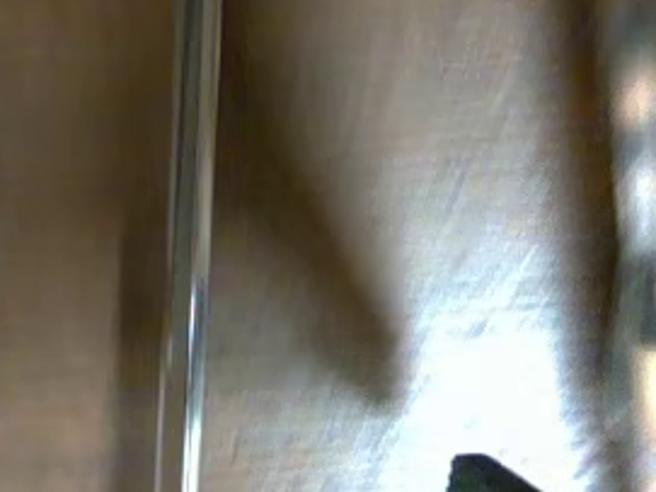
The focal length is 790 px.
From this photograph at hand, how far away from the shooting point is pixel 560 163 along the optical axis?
0.11 m

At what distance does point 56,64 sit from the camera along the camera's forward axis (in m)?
0.09

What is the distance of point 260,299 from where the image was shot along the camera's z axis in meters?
0.11

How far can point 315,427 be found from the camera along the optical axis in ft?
0.38

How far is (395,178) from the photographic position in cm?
10.4

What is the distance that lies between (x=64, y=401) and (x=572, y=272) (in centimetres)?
7.1

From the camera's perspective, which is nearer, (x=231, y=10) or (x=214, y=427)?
(x=231, y=10)

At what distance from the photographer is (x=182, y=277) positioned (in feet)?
0.34

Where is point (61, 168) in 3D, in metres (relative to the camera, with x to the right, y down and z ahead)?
(-0.033, -0.010, 0.095)

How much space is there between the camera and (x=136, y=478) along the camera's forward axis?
114 millimetres

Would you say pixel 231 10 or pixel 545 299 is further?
pixel 545 299

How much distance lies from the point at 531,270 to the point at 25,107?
0.229 feet

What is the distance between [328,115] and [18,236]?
43 mm

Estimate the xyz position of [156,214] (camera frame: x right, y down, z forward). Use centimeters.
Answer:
(-2.2, -0.4, 9.9)

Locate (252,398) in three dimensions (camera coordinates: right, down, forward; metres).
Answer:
(-0.011, 0.021, 0.112)

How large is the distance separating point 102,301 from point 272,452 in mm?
34

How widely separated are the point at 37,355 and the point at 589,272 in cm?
7.5

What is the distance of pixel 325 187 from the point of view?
0.10m

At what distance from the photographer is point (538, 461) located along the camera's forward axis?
0.410 ft
